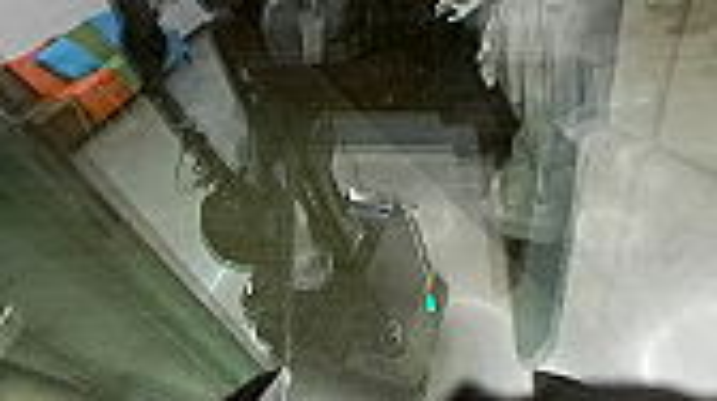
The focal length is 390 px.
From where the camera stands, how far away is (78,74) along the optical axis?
23.8cm
